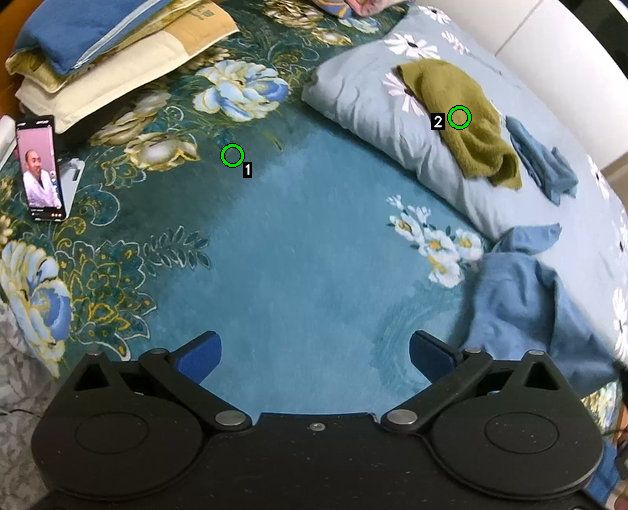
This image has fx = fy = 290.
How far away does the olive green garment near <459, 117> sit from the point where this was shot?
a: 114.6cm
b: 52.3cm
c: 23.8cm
b
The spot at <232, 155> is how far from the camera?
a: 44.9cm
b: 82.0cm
a
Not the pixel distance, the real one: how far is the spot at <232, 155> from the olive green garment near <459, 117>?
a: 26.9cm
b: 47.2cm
b
